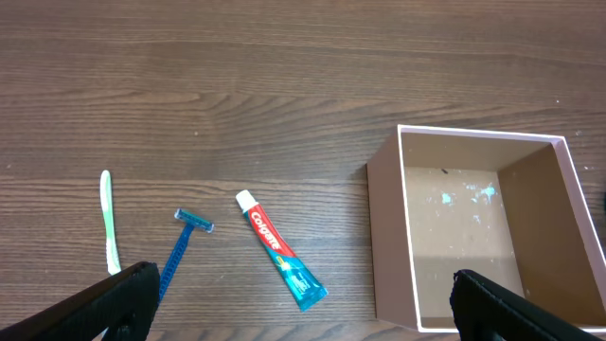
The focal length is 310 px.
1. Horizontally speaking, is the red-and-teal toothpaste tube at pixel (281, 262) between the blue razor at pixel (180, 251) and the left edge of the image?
No.
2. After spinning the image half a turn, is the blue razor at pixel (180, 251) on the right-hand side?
Yes.
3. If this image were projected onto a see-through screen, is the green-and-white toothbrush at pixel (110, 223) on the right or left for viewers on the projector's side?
Left.
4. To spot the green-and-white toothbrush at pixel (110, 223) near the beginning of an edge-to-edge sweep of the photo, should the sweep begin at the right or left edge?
Left.
